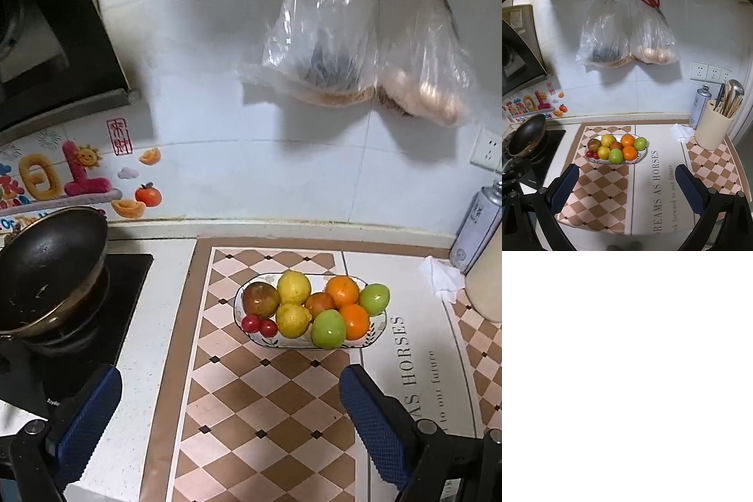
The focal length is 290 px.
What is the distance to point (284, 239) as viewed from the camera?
2.094 feet

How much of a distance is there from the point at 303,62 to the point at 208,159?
11.12 inches

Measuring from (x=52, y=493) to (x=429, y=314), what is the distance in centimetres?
61.2

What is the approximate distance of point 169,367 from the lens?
0.42 meters

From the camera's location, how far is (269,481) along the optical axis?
0.29 metres

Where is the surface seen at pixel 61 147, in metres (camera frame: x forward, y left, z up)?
(0.485, 0.394, 0.233)

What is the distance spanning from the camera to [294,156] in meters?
0.51

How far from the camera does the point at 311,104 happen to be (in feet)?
1.44

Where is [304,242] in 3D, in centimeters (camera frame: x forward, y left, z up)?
(63.2, -11.9, 2.0)

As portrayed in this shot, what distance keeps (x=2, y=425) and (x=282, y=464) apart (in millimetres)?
504

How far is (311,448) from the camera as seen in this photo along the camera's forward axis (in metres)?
0.33

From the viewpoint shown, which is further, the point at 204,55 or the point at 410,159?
the point at 410,159

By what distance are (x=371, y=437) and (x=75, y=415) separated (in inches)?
3.93

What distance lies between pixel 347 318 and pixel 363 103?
0.37 metres

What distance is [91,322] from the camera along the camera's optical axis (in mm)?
469

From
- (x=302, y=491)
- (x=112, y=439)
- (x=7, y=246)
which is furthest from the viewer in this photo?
(x=7, y=246)

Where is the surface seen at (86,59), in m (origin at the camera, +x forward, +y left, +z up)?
(0.291, 0.221, 0.283)

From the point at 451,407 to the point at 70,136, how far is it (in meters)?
0.87

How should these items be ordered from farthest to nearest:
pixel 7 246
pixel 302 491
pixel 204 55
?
pixel 7 246
pixel 204 55
pixel 302 491

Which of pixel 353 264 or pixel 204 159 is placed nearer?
pixel 204 159

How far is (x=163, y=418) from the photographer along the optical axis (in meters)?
0.36

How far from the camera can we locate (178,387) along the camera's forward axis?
39.6 centimetres

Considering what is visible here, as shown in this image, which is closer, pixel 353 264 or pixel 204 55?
pixel 204 55
